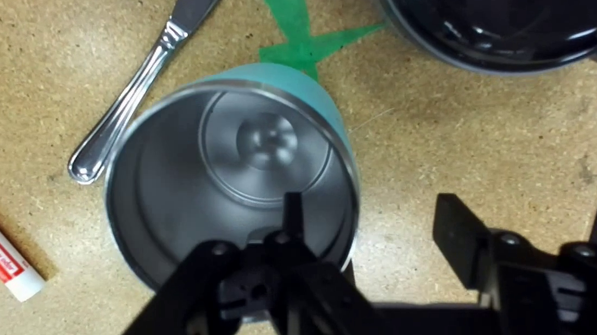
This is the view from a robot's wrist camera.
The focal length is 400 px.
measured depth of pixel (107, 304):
30.7 centimeters
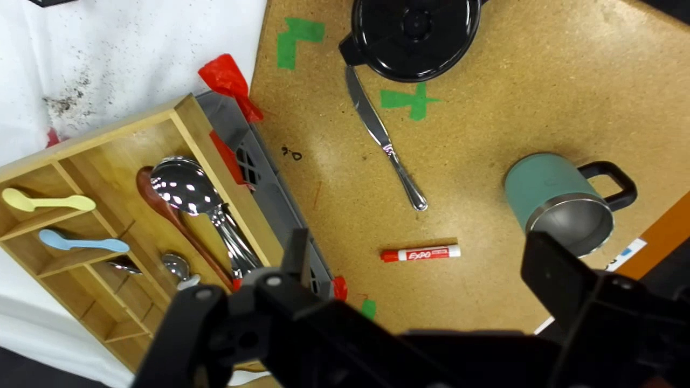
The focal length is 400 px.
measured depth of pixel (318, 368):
9.6 centimeters
